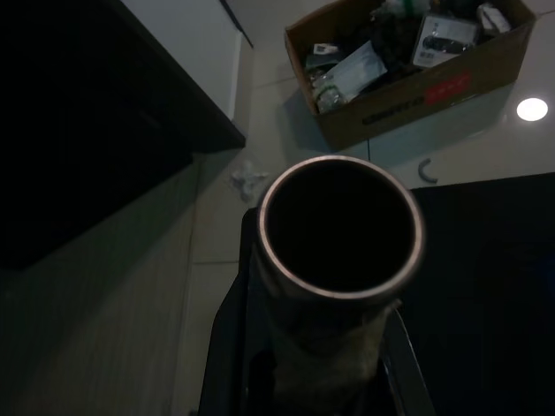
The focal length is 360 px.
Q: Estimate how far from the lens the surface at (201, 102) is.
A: approx. 89.3 centimeters
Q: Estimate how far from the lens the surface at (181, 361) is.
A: approx. 92.1 centimeters
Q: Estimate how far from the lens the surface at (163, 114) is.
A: approx. 93.9 centimeters
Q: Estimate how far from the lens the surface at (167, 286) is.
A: approx. 101.1 centimeters
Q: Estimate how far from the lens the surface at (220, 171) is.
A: approx. 106.7 centimeters
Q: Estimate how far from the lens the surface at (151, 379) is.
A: approx. 93.8 centimeters
